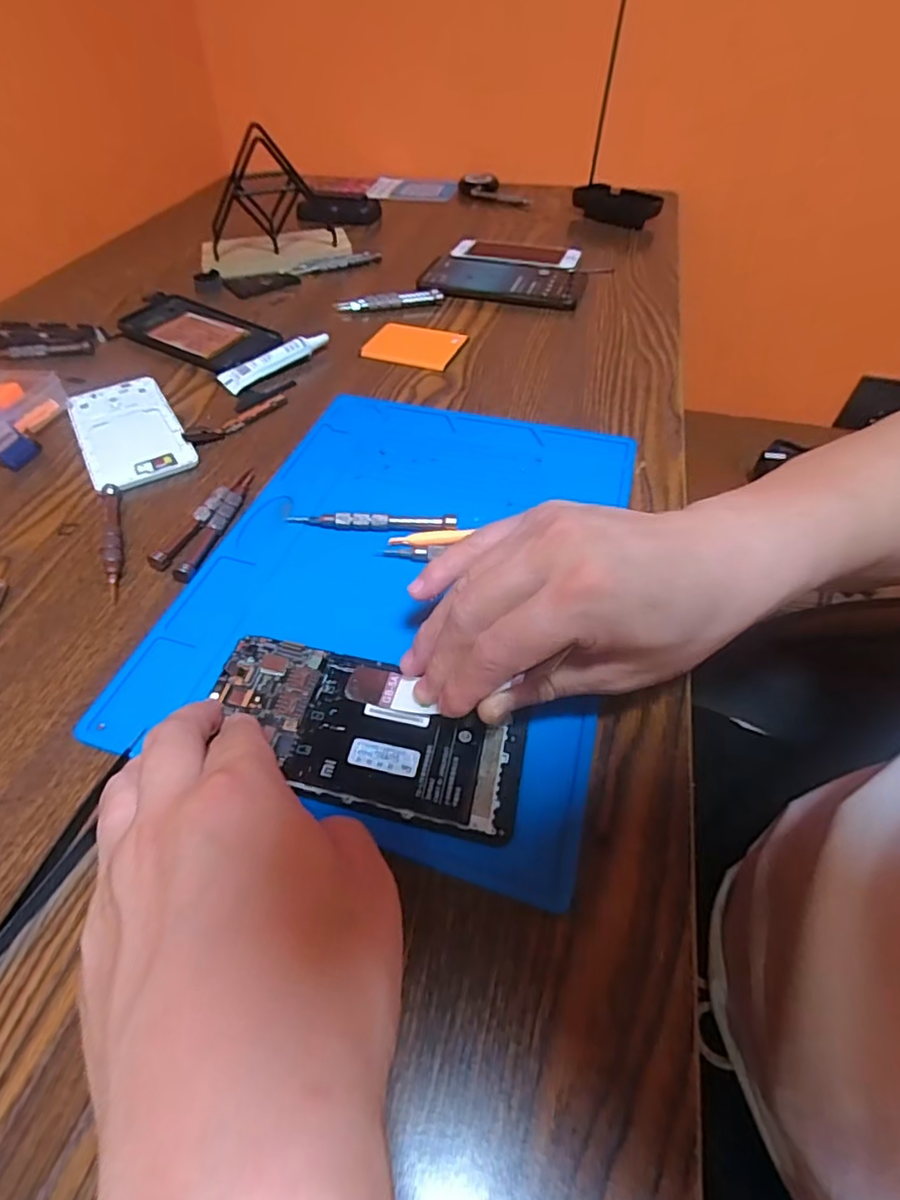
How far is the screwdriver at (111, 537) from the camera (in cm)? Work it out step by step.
Opposite edges: (113, 487), (113, 602)
Real size across the view ≈ 7.1 cm
Size in pixels = 602 − 487 = 115 px
Focal length ≈ 590 px
Distance from the camera = focal length × real size ÷ size in pixels = 590 × 7.1 ÷ 115 = 36.4 cm
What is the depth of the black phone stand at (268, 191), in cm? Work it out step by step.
Opposite edges: (265, 129), (214, 262)
Real size across the view ≈ 15.7 cm
Size in pixels = √((265 − 214)² + (262 − 129)²) = 142 px
Distance from the camera = focal length × real size ÷ size in pixels = 590 × 15.7 ÷ 142 = 65.2 cm
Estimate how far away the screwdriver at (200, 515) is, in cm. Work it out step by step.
Opposite edges: (252, 474), (157, 571)
Real size across the view ≈ 8.7 cm
Size in pixels = √((252 − 157)² + (571 − 474)²) = 136 px
Distance from the camera = focal length × real size ÷ size in pixels = 590 × 8.7 ÷ 136 = 37.7 cm
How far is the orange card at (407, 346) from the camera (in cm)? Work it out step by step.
Opposite edges: (368, 339), (457, 354)
Real size across the view ≈ 8.0 cm
Size in pixels = √((457 − 368)² + (354 − 339)²) = 90 px
Distance from the camera = focal length × real size ÷ size in pixels = 590 × 8.0 ÷ 90 = 52.4 cm
